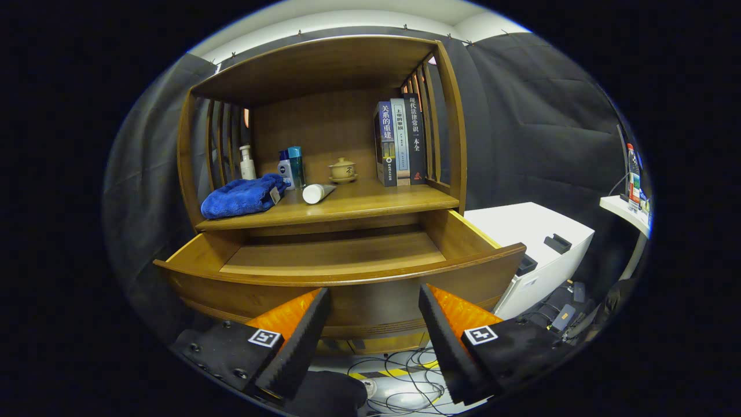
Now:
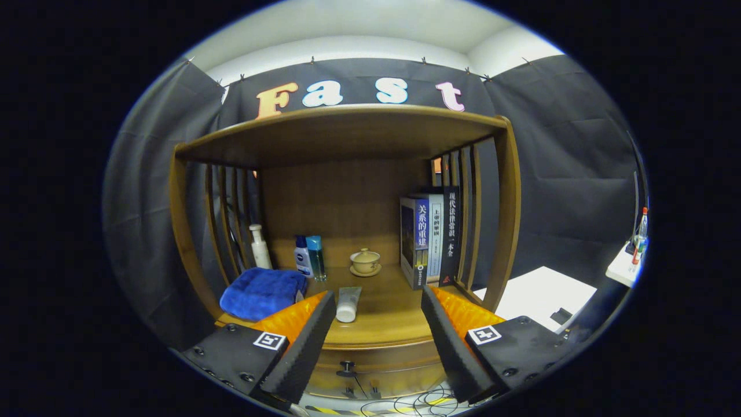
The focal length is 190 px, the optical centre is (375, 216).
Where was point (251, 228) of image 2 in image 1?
[241, 148]
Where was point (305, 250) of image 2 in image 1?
[287, 161]
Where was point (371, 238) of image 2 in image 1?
[349, 152]
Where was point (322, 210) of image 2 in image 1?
[305, 133]
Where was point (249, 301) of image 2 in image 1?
[227, 196]
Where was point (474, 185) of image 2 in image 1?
[428, 91]
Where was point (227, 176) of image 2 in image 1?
[225, 110]
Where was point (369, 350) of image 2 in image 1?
[329, 218]
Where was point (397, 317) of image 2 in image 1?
[363, 198]
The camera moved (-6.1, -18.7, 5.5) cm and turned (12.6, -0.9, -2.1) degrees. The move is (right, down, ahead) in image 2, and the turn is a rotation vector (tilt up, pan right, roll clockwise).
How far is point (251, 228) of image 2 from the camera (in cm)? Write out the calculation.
Same point in image 1: (241, 148)
Lens distortion: too large to triangulate
Estimated depth ≈ 44.8 cm
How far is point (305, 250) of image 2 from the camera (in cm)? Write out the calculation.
Same point in image 1: (287, 161)
Lens distortion: too large to triangulate
Estimated depth ≈ 50.1 cm
